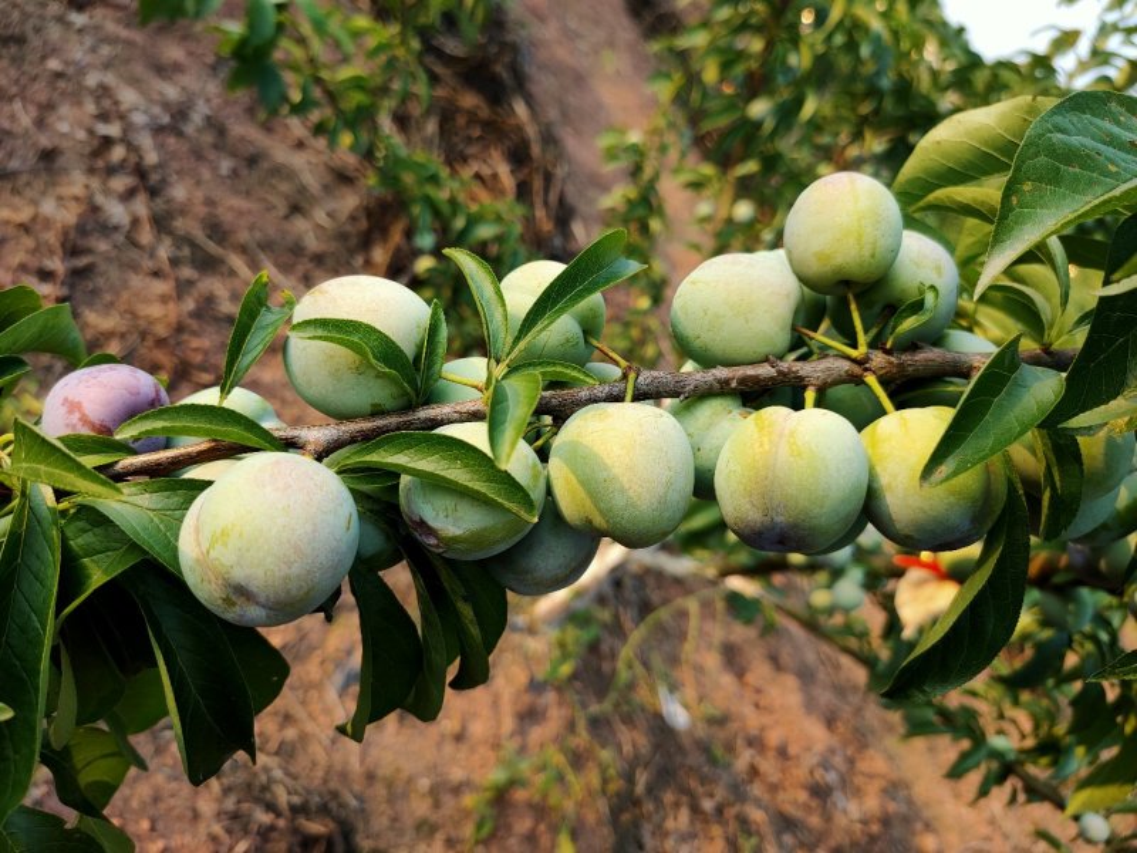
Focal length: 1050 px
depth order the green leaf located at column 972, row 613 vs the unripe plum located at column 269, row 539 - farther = green leaf
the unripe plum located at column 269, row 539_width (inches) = 1.7
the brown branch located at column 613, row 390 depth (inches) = 11.2
